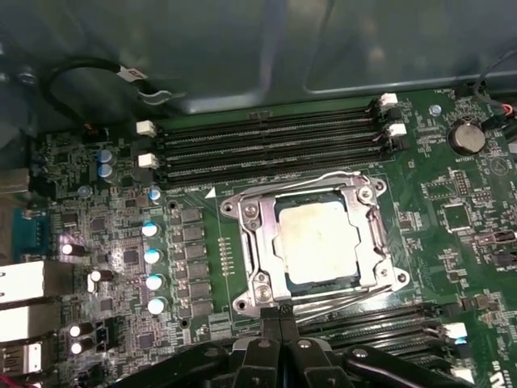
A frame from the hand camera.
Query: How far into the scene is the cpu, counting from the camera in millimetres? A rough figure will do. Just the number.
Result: 181
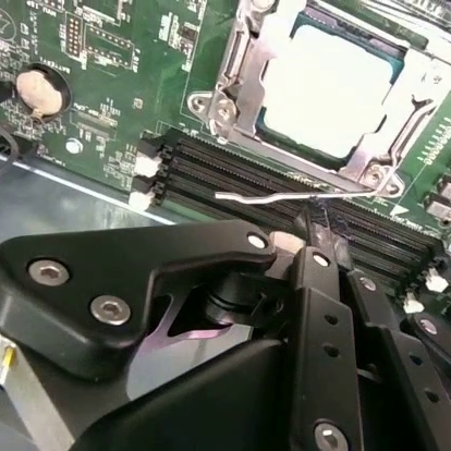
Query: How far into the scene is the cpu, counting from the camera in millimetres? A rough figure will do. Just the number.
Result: 164
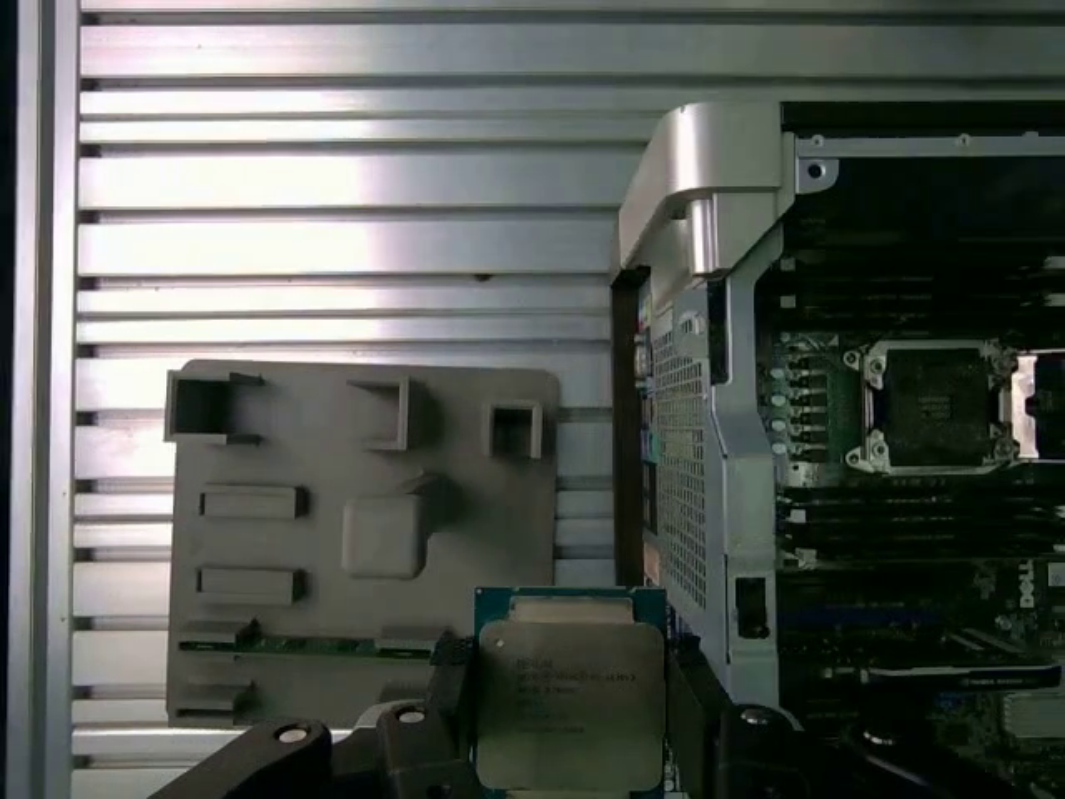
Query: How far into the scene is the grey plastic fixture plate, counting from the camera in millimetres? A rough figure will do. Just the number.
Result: 239
